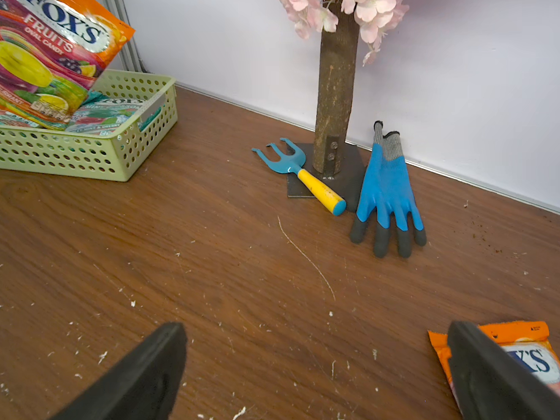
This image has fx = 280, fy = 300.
1. Cropping away the upper part of the picture bit by bit, which of the rough brown trunk or the yellow handle is the last to remain?
the yellow handle
2. If the items were listed from top to bottom as they appear in the image, would the yellow handle come before the rough brown trunk?
no
